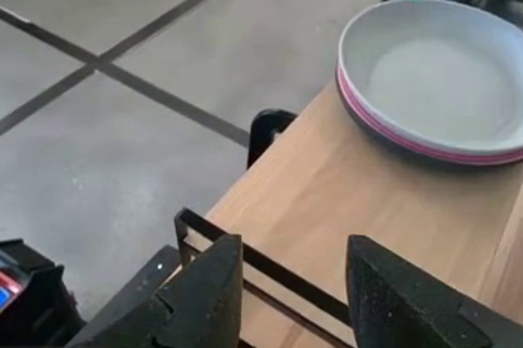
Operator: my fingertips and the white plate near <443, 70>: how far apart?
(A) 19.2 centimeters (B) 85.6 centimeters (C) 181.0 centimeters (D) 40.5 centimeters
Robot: D
